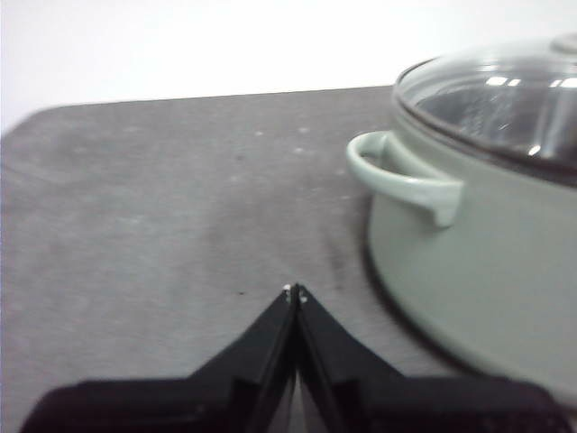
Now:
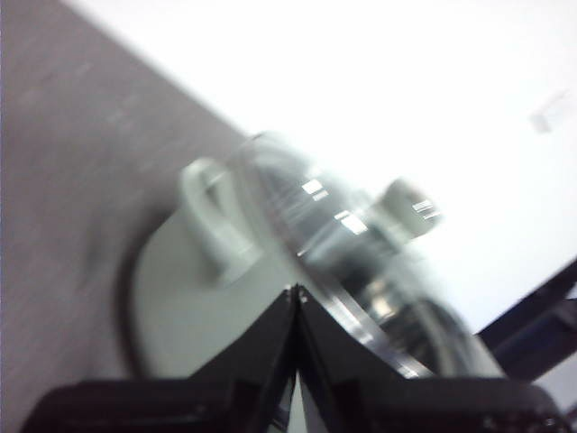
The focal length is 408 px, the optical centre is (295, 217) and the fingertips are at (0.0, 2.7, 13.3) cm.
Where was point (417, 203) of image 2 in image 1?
out of view
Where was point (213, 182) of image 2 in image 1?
[381, 148]
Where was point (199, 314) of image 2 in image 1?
[440, 266]
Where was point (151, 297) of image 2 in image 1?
[394, 271]
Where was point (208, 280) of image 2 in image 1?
[431, 231]
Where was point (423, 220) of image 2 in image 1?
out of view
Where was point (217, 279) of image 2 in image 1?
[436, 227]
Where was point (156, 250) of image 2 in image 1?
[377, 232]
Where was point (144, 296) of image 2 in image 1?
[388, 273]
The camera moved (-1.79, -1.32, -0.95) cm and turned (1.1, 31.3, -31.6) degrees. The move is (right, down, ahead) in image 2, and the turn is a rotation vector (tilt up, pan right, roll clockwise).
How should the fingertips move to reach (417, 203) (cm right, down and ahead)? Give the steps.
Match in image 1: out of view, so can't triangulate
Depth ≈ 27.8 cm
Right of the camera = (x - centre x) * depth / focal length = (417 - 295) * 27.8 / 408 = 8.3 cm
Down from the camera = (y - centre y) * depth / focal length = (203 - 217) * 27.8 / 408 = -1.0 cm
Offset = (right, down, depth) - fingertips = (8.3, -1.0, 27.8) - (0.0, 2.7, 13.3) = (8.3, -3.7, 14.5) cm
Is that point where the fingertips would close? no
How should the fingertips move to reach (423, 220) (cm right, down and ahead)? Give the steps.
Match in image 1: out of view, so can't triangulate
Depth ≈ 27.9 cm
Right of the camera = (x - centre x) * depth / focal length = (423 - 295) * 27.9 / 408 = 8.8 cm
Down from the camera = (y - centre y) * depth / focal length = (220 - 217) * 27.9 / 408 = 0.2 cm
Offset = (right, down, depth) - fingertips = (8.8, 0.2, 27.9) - (0.0, 2.7, 13.3) = (8.8, -2.5, 14.6) cm
Is that point where the fingertips would close? no
